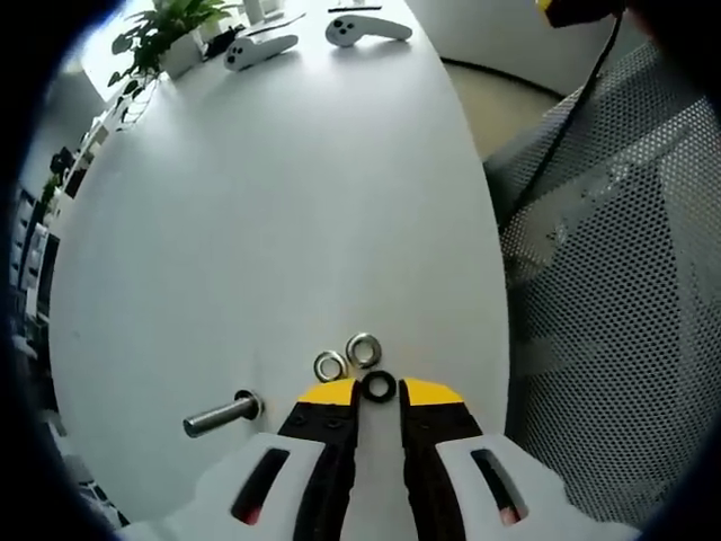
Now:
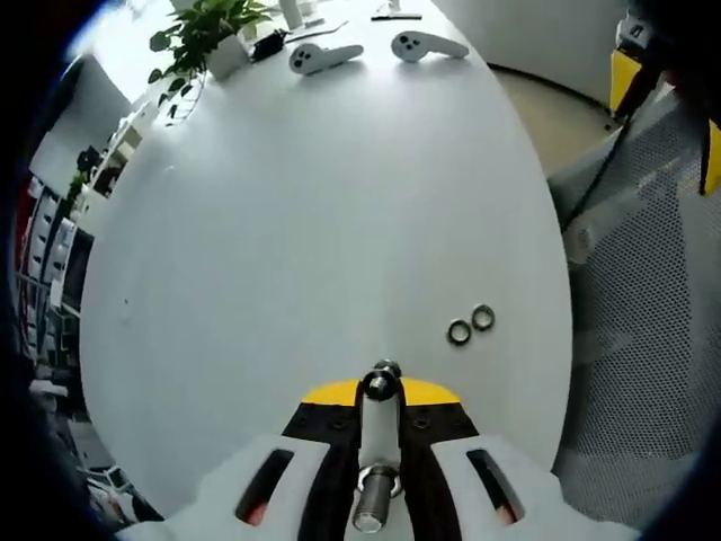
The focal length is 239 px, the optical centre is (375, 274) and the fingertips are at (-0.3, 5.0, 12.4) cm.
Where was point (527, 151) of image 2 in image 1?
[463, 133]
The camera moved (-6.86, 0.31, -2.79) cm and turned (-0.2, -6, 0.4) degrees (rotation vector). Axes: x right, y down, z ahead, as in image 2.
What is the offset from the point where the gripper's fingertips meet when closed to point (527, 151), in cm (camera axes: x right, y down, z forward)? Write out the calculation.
In image 1: (463, 133)
Lens distortion: too large to triangulate
Estimated depth ≈ 19.3 cm
Right of the camera ≈ 16.4 cm
Down from the camera ≈ -13.3 cm
From the fingertips = (right, down, depth) − fingertips = (16.4, -13.3, 19.3) − (-0.3, 5.0, 12.4) = (16.7, -18.3, 6.9) cm
Between the fingers? no
